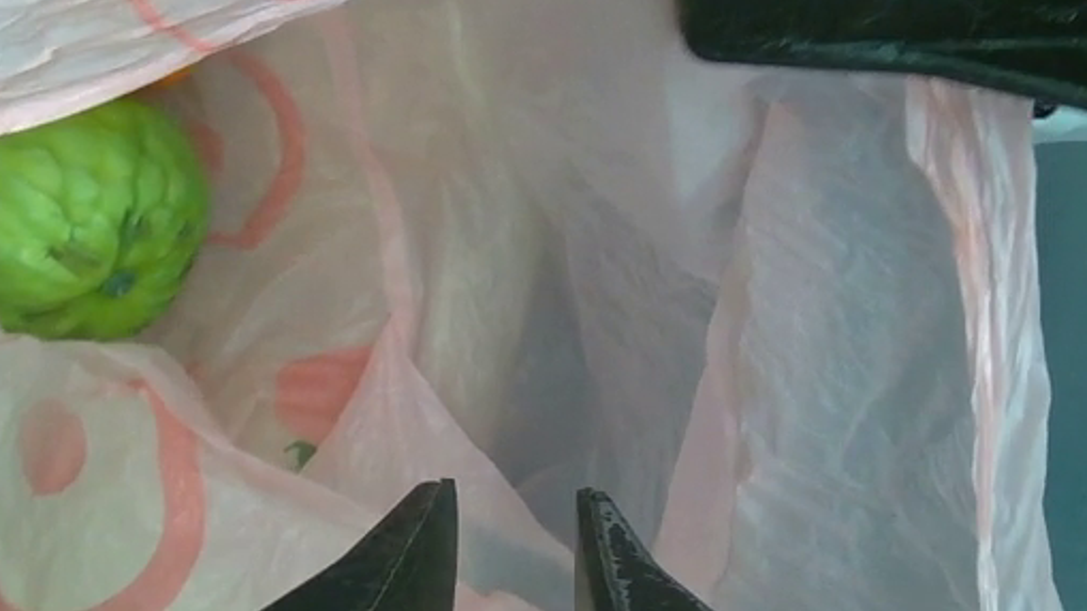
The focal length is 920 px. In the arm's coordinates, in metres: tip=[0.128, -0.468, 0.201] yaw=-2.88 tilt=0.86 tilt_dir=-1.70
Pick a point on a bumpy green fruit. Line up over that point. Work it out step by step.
Bumpy green fruit: at (71, 214)
Where the gripper would land: (321, 392)
Error right in the image ≈ -0.072 m
Error up in the image ≈ 0.053 m
Image right, in the arm's axes = (cos(yaw), sin(yaw)) = (cos(-2.88), sin(-2.88)) = (-0.966, -0.259)
Image up, in the arm's axes = (-sin(yaw), cos(yaw)) = (0.259, -0.966)
Move = error right × image right + error up × image up = -0.072 × (-0.966, -0.259) + 0.053 × (0.259, -0.966) = (0.083, -0.033) m
New position = tip + move = (0.128, -0.468) + (0.083, -0.033) = (0.211, -0.501) m
Distance to move = √(0.083² + (-0.033)²) = 0.089 m
Lined up to begin with (within 0.02 m)? 0.089 ≥ 0.02, so no
